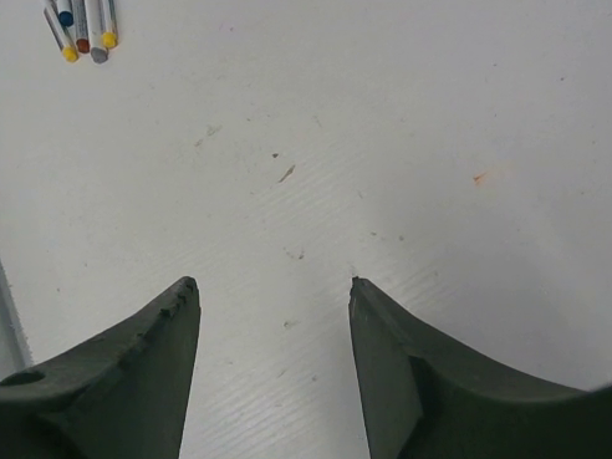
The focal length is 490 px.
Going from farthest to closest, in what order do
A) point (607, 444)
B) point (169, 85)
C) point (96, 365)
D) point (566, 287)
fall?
1. point (169, 85)
2. point (566, 287)
3. point (96, 365)
4. point (607, 444)

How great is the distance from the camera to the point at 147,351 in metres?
0.09

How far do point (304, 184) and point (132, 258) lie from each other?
134 mm

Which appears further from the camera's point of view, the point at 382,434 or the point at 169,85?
the point at 169,85

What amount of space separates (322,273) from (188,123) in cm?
15.1

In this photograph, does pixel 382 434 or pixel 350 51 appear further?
pixel 350 51

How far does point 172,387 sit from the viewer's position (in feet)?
0.36

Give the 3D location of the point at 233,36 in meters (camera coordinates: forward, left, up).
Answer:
(0.357, 0.054, 0.143)

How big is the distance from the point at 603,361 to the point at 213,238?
235 mm

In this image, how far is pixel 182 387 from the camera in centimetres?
12.0

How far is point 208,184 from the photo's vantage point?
0.34 m

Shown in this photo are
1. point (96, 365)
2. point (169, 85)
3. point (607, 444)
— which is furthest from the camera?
point (169, 85)

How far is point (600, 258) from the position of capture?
0.27 m

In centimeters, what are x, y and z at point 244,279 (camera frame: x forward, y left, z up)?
(31.4, 4.0, -3.2)

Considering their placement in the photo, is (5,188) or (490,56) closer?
(490,56)

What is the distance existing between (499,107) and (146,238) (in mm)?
247

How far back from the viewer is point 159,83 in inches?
14.40

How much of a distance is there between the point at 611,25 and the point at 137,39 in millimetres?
327

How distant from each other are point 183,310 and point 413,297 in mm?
190

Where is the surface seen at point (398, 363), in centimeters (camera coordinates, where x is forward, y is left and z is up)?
(9.1, -1.7, -2.5)

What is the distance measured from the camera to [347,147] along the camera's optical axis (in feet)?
1.03

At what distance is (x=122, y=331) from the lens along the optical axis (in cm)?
9.8

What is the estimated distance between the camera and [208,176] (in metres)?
0.34
